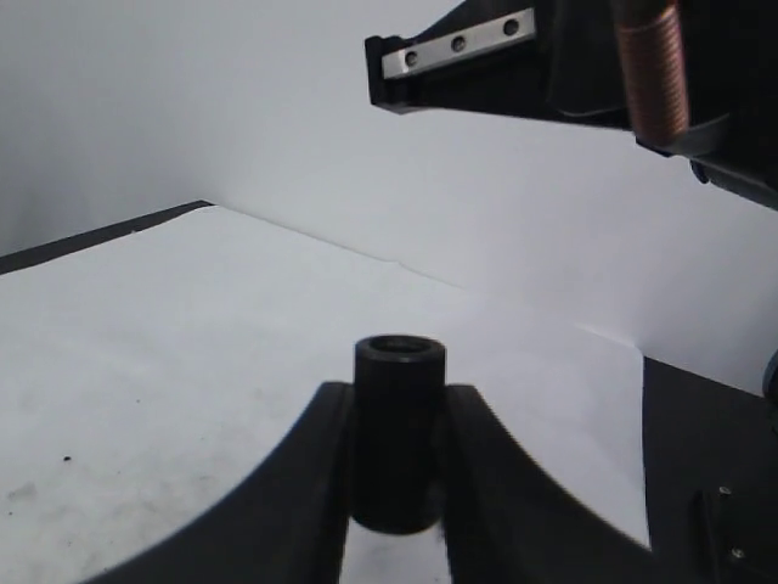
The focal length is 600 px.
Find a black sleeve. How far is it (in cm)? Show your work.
Location: (400, 366)
Opposite edges: (392, 533), (401, 335)
Span in pixels = √((401 − 392)² + (533 − 335)²) = 198 px
Physical span ≈ 3.7 cm
Distance from the camera = focal length × physical span / span in pixels = 600 × 3.7 / 198 = 11.2 cm
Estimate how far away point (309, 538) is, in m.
0.067
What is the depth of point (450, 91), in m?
0.180
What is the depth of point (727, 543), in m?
0.419
